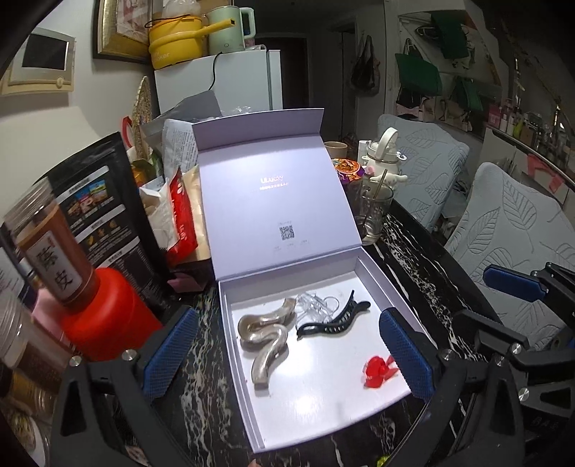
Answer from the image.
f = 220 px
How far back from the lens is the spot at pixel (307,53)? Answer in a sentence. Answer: That's 255.2 cm.
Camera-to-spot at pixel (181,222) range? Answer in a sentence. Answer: The spot at pixel (181,222) sits about 29.3 cm away.
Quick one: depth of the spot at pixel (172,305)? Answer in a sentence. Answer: The spot at pixel (172,305) sits about 32.2 cm away.
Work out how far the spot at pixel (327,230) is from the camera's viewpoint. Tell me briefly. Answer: 32.6 cm, roughly.
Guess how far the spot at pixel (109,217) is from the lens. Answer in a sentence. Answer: It's about 20.4 cm away.
